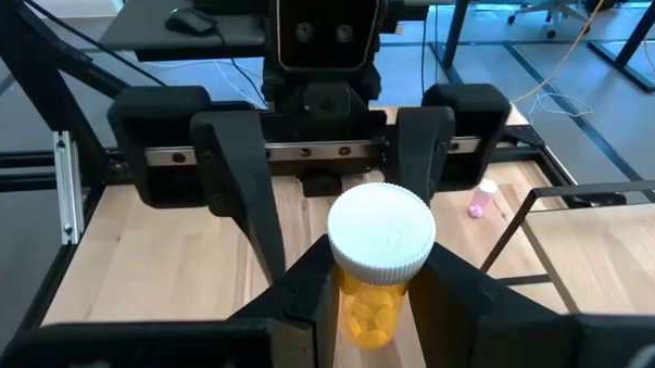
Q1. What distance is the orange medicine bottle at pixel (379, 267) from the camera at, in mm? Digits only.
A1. 77

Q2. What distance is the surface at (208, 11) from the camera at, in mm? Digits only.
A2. 838

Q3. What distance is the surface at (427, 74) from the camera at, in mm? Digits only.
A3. 2441

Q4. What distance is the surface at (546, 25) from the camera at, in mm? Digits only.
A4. 3021

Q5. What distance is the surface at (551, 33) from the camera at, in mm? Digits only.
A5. 2867

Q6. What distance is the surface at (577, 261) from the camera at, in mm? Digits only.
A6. 297

